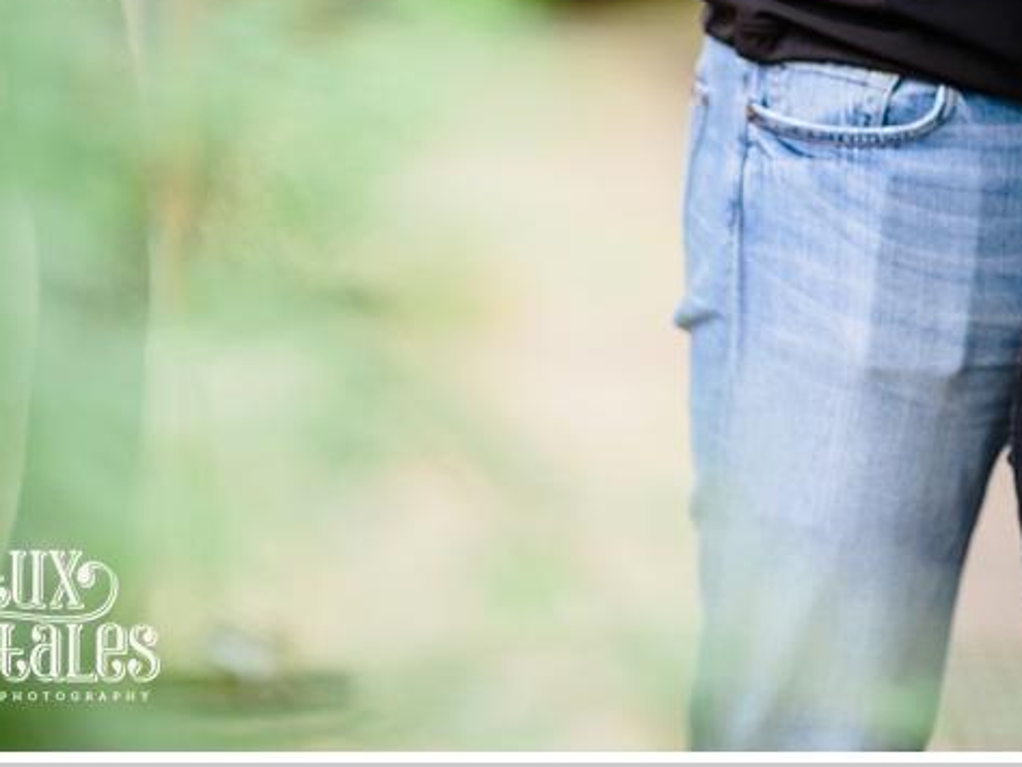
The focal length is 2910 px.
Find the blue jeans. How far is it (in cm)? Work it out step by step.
Location: (845, 385)
Edge pixels: (813, 748), (871, 74)
Size in the image = √((871 − 813)² + (748 − 74)²) = 676 px
Actual size ≈ 46.3 cm
Depth = focal length × actual size / size in the image = 2910 × 46.3 / 676 = 199.3 cm
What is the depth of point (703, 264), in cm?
207.1
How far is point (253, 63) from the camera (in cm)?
125.8
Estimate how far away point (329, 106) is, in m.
1.257
